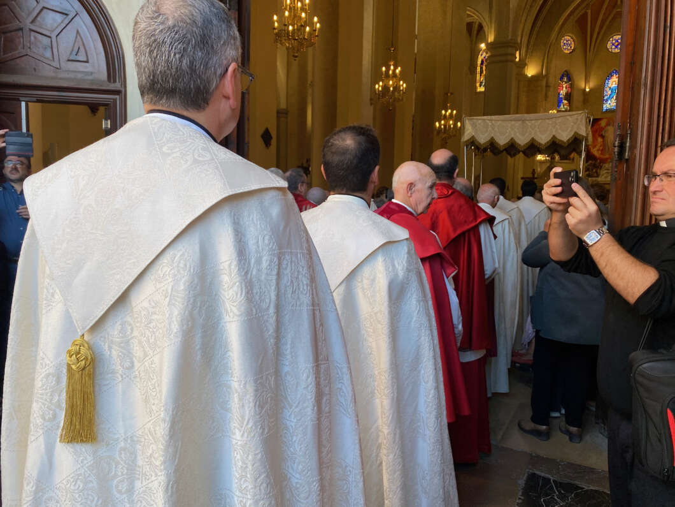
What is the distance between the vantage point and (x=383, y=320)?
248 centimetres

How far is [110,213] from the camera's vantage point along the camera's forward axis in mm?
1271

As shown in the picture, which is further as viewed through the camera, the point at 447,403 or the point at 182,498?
the point at 447,403

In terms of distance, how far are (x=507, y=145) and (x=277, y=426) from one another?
30.0ft

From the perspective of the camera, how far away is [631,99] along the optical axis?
2650 millimetres

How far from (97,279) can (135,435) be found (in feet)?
1.22

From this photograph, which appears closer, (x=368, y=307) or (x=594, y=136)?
(x=368, y=307)

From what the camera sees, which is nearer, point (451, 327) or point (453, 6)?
point (451, 327)

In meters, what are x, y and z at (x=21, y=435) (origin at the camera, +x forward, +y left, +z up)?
(1.51, 0.84, -0.49)

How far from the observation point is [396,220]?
3.16 m

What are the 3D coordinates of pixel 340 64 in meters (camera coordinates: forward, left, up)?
(11.84, -0.06, 3.96)

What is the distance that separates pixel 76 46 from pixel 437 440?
16.0 ft

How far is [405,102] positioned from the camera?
44.1 feet

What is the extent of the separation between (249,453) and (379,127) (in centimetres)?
1205

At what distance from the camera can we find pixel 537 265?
14.0 feet

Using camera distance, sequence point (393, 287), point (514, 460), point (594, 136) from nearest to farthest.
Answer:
point (393, 287) < point (514, 460) < point (594, 136)

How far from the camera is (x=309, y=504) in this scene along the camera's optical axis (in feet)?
4.62

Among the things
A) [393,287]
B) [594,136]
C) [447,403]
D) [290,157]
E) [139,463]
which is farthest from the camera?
[594,136]

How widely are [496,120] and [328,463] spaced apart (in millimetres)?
8621

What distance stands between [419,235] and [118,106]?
366 centimetres

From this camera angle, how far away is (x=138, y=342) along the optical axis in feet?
4.24

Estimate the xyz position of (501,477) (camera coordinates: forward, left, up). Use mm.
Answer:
(3822, -1108, -1515)

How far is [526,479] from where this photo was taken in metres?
3.79
